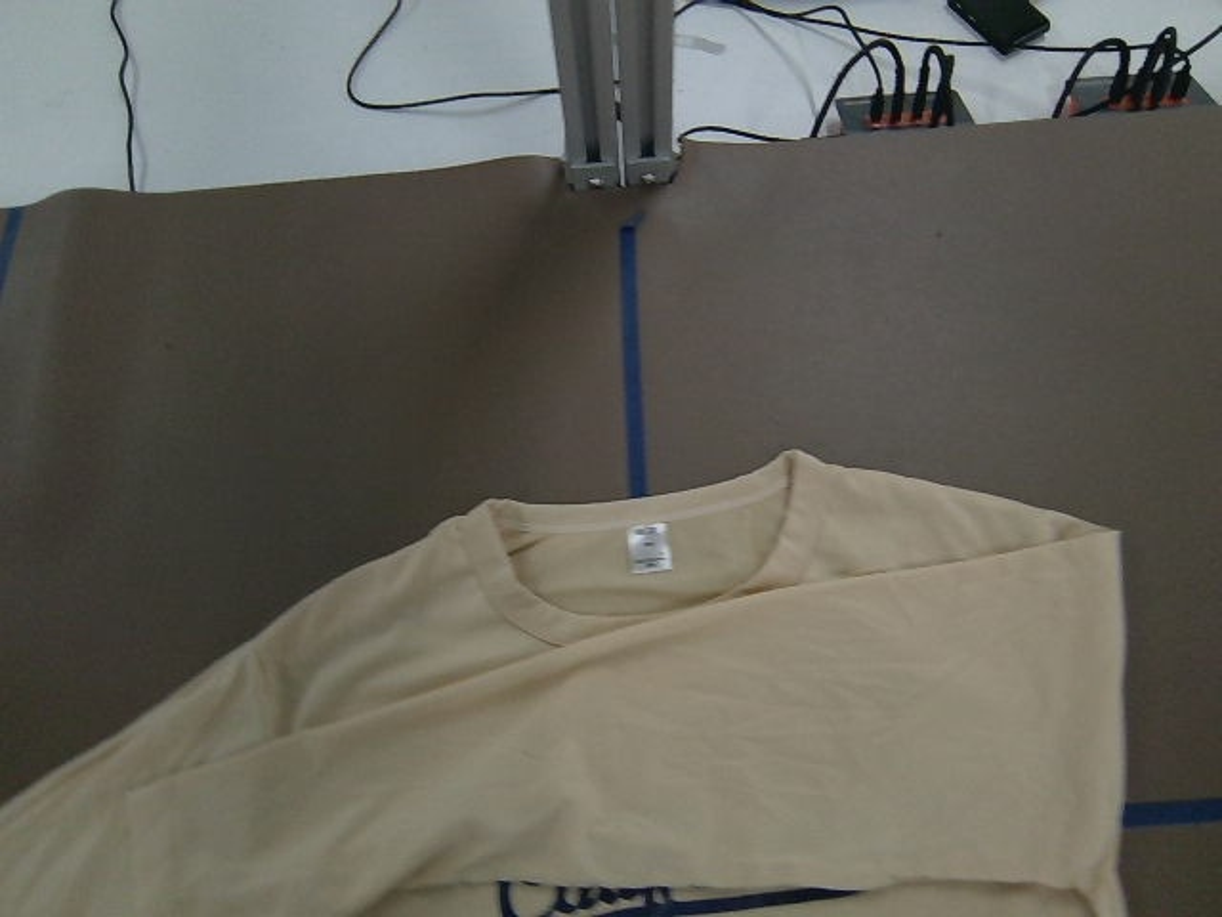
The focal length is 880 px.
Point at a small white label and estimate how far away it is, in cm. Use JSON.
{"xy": [646, 539], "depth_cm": 46.4}
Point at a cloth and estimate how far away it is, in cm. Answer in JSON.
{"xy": [860, 696], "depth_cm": 42.8}
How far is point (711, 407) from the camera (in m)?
0.491
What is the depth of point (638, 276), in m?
0.526
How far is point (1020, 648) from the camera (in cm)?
43.0
